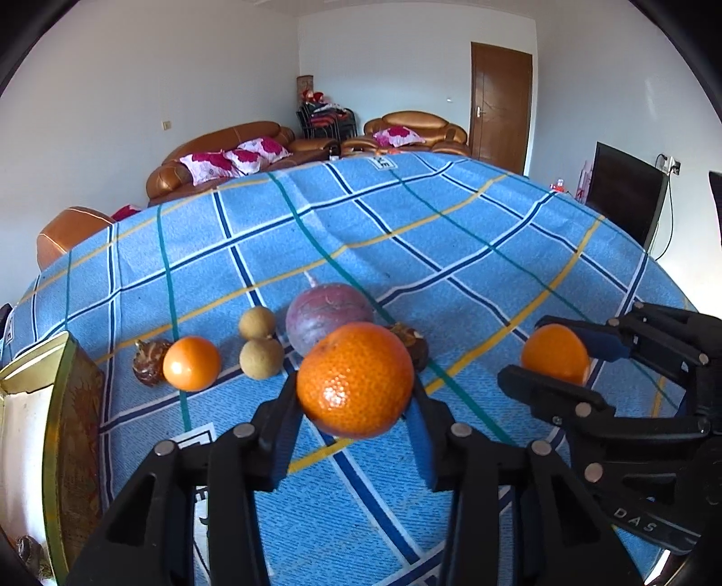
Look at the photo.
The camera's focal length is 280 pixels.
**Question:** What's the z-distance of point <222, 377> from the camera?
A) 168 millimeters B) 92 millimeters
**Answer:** A

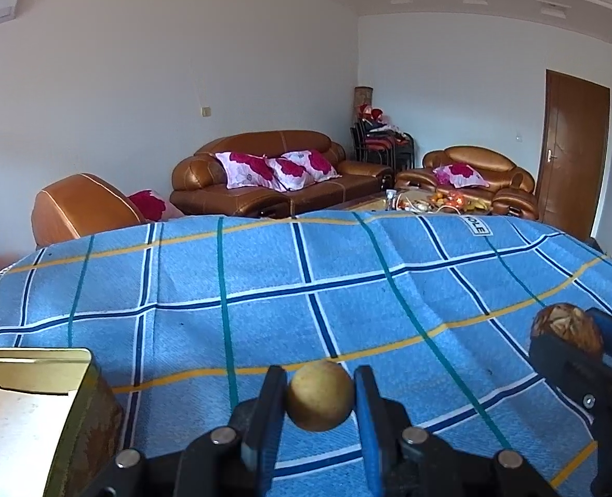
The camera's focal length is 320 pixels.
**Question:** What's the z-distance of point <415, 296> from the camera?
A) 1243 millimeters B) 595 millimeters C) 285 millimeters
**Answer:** C

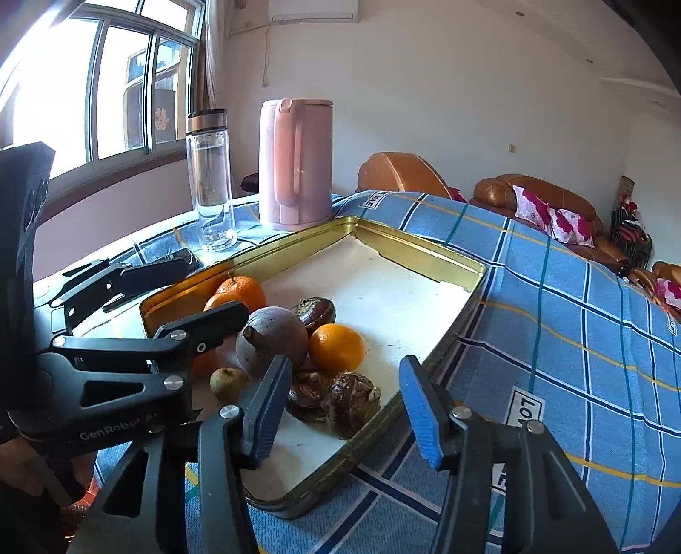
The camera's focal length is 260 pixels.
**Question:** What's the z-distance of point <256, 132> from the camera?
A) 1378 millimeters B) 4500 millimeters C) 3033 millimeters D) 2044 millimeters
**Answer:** D

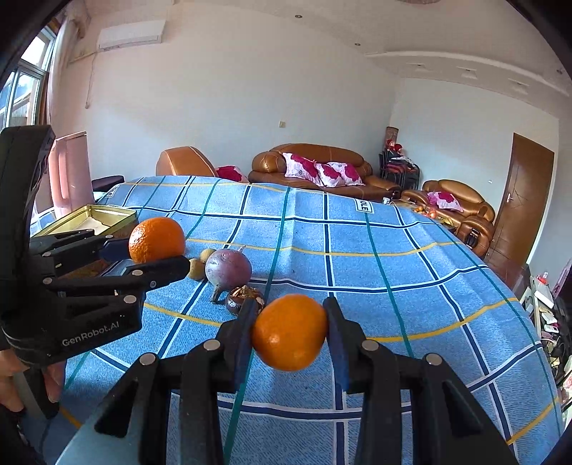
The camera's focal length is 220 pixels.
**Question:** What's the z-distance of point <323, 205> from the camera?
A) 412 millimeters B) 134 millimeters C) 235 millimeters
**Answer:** A

